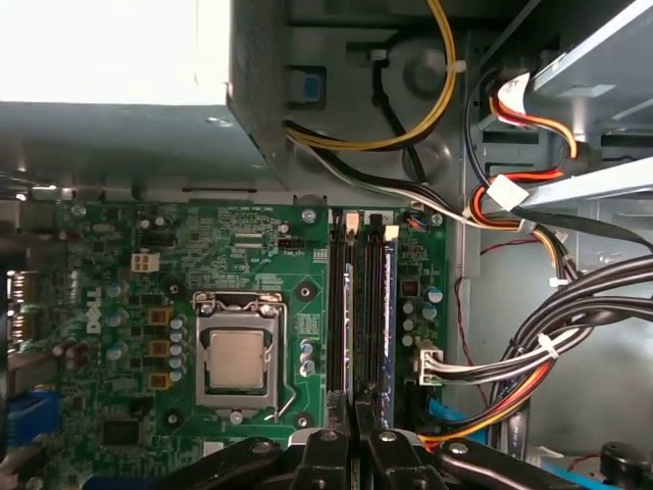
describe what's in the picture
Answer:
An open desktop computer case seen from above, with a green Dell motherboard, bundles of cables and a black gripper reaching in at the bottom.
What's the depth of the processor at x=236, y=360 in this frame? Tell me briefly.
Answer:
The processor at x=236, y=360 sits 8.8 in from the camera.
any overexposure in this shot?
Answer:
Yes, the top left is blown out to white on the metal box.
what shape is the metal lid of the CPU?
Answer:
Roughly square
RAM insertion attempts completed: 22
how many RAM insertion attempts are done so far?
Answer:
22 RAM insertion attempts have been completed.
pixel x=608, y=450 or pixel x=199, y=56 nearer to camera
Answer in a sentence.
Answer:
Of pixel x=608, y=450 and pixel x=199, y=56, the shallower in depth is pixel x=199, y=56.
